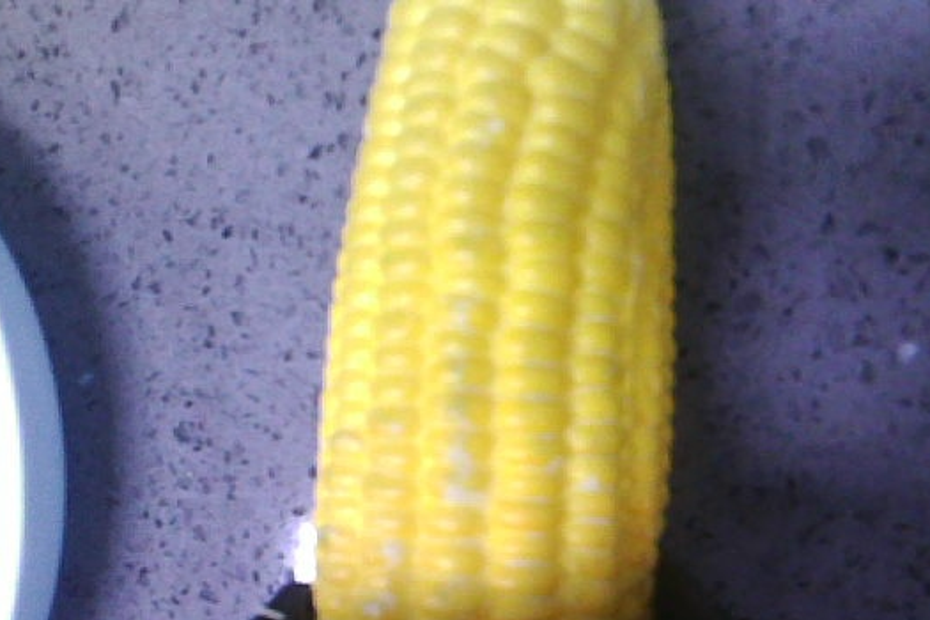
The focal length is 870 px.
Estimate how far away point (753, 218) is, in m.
0.137
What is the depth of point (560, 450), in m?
0.098
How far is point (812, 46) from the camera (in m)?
0.135
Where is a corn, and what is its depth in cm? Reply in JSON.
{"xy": [495, 434], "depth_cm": 9.8}
